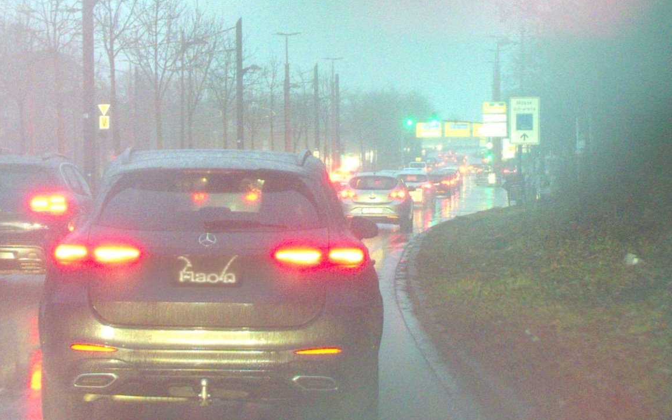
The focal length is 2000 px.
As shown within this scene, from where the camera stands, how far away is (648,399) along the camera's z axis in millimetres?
11684

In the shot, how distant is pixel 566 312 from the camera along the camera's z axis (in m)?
17.9

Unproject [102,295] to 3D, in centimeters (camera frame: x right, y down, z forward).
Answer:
(-117, 42, 1001)

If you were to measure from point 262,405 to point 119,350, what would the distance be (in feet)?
2.51

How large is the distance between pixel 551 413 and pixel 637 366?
7.54 ft

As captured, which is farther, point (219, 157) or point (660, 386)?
point (660, 386)

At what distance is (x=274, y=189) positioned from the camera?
10.0 meters

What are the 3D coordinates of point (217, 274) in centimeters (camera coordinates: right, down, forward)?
(-60, 32, 1005)

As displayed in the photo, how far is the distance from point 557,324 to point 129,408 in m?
7.06

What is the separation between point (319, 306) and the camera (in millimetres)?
10014

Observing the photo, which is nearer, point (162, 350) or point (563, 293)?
point (162, 350)

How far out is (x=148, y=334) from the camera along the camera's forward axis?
32.5 ft

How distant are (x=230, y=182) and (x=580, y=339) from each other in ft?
20.6

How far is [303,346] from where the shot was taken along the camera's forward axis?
10.0 metres

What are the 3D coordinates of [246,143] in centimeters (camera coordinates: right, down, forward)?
(-45, -33, 1001)

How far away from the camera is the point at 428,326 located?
997 cm

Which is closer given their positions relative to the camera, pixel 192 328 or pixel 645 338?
pixel 192 328

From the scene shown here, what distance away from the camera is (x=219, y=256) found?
999 cm

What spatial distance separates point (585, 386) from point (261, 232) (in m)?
3.47

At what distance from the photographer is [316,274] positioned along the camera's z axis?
1006 cm

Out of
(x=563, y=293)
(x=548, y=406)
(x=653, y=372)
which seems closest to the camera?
(x=548, y=406)

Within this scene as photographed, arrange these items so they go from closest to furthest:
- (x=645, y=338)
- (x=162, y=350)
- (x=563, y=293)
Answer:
(x=162, y=350) → (x=645, y=338) → (x=563, y=293)

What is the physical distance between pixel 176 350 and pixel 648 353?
5060 mm
